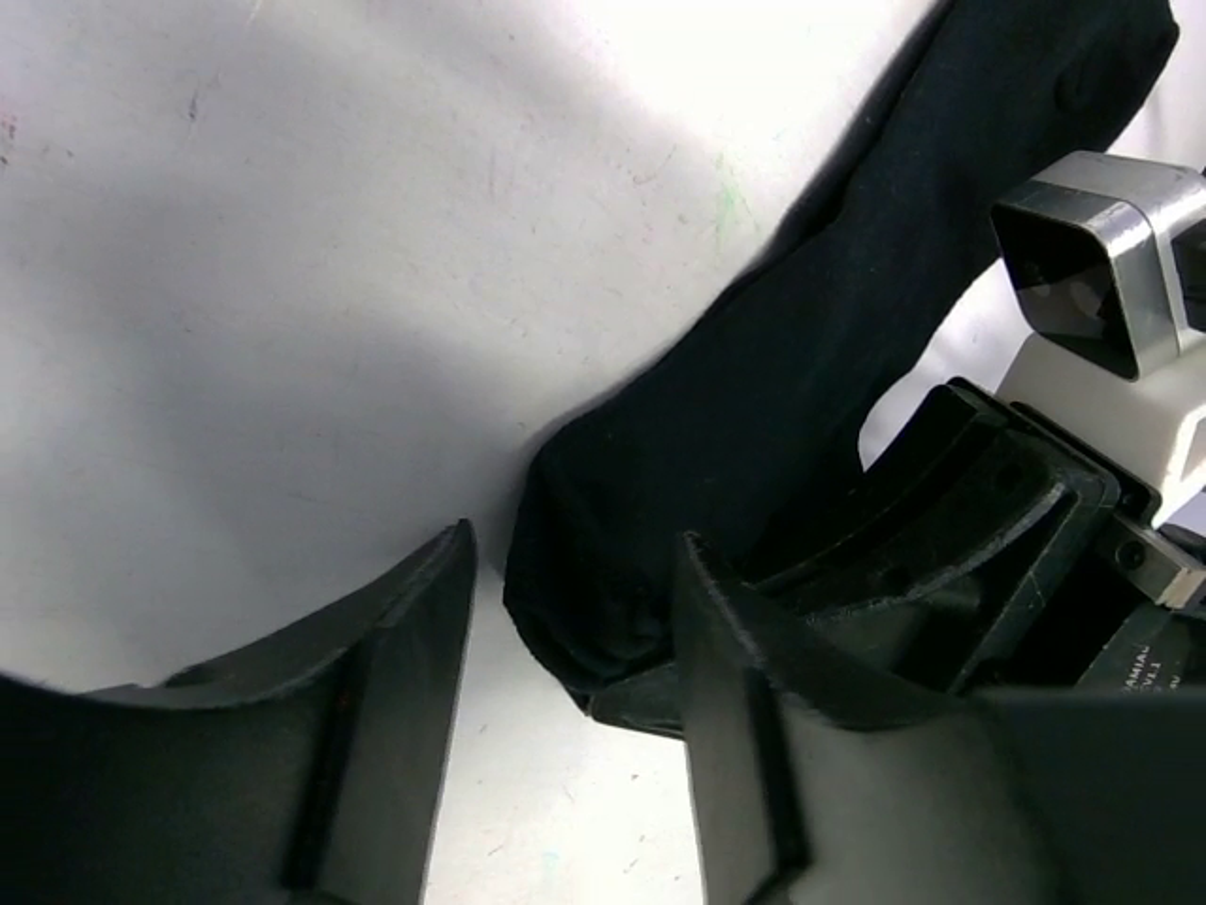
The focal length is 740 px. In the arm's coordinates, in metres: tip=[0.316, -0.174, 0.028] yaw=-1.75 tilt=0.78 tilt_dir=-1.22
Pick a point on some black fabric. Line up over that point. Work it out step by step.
Black fabric: at (726, 444)
Going straight down, the gripper lands at: (524, 510)
Error right in the picture: about 0.057 m
Error up in the picture: about 0.000 m
Picture right, in the arm's axes = (cos(yaw), sin(yaw)) = (cos(-1.75), sin(-1.75)) = (-0.178, -0.984)
Picture up, in the arm's axes = (-sin(yaw), cos(yaw)) = (0.984, -0.178)
Move = error right * picture right + error up * picture up = 0.057 * (-0.178, -0.984) + 0.000 * (0.984, -0.178) = (-0.010, -0.056) m
Goal = tip + move = (0.316, -0.174) + (-0.010, -0.056) = (0.306, -0.230) m
Length of the move = sqrt((-0.010)^2 + (-0.056)^2) = 0.057 m
Already lined up (within 0.02 m)? 0.057 >= 0.02, so no
